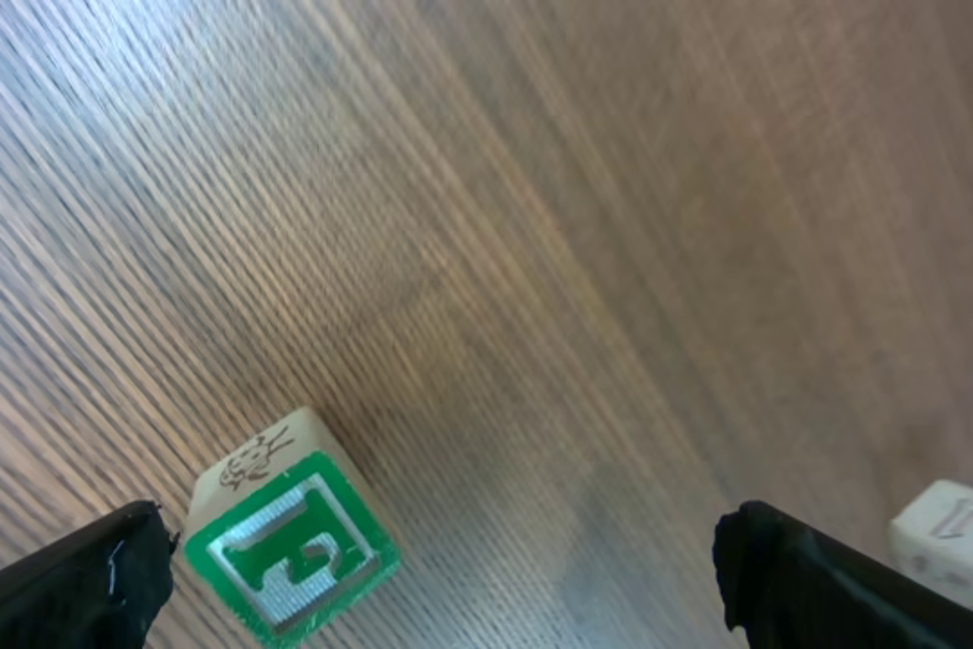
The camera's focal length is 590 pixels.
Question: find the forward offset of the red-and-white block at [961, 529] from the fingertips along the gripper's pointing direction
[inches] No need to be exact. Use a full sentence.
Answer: For the fingertips to be even with the red-and-white block at [961, 529], the arm must advance 3 in.

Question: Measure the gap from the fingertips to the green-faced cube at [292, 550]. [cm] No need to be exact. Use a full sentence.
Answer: From the end effector fingertips to the green-faced cube at [292, 550] it is 3 cm.

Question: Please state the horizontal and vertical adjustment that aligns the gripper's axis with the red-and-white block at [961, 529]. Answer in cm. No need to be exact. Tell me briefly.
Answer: Go 16 cm right and 7 cm down.

